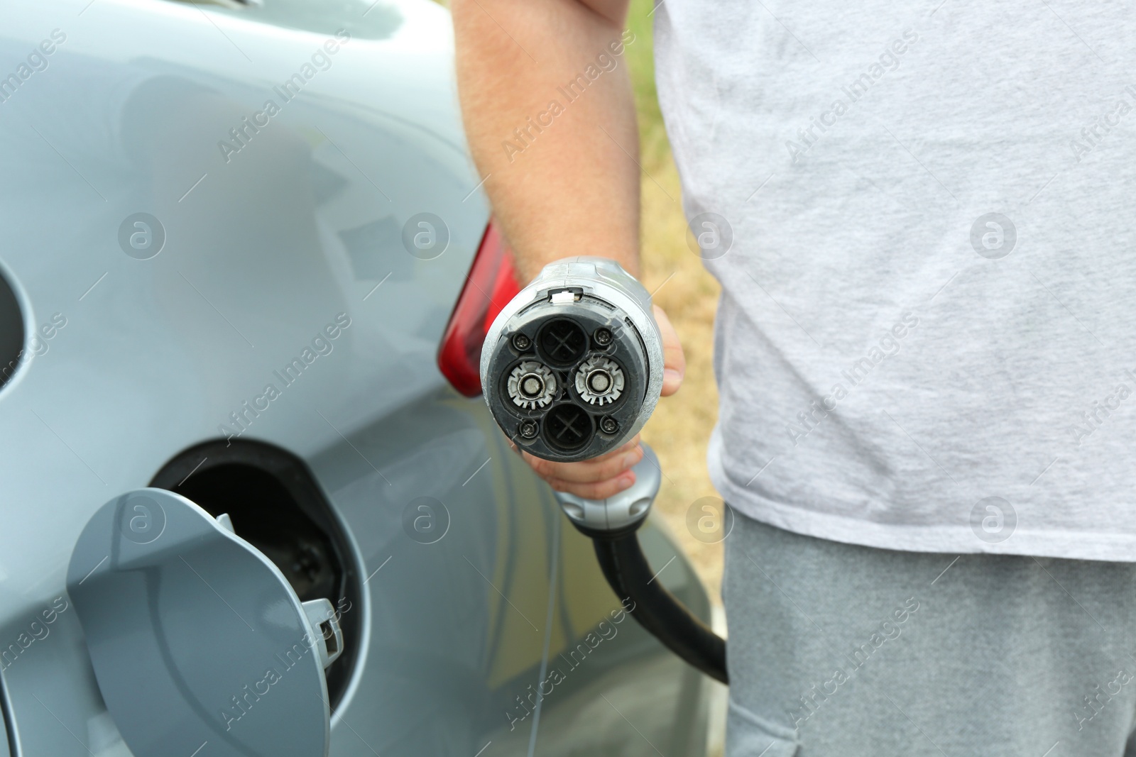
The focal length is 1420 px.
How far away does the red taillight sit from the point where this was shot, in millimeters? about 1129 millimetres
